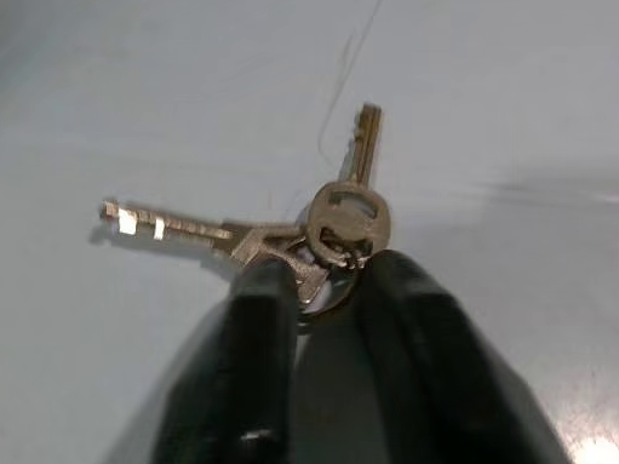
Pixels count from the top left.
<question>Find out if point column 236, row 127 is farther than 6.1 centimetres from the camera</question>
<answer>Yes</answer>
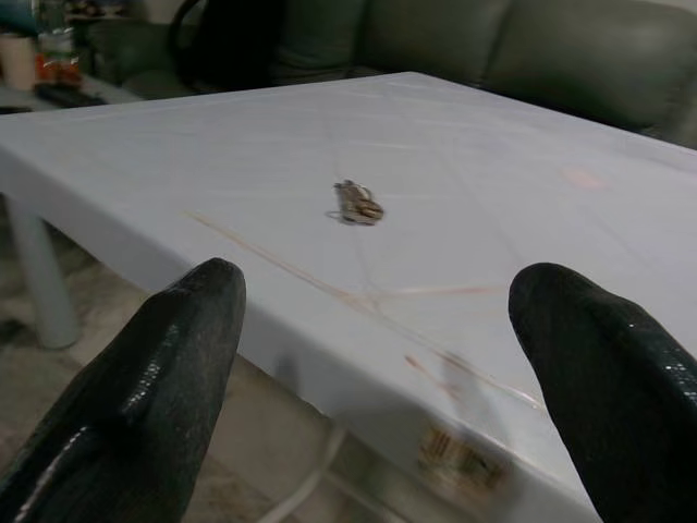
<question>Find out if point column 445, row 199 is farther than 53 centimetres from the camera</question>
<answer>No</answer>
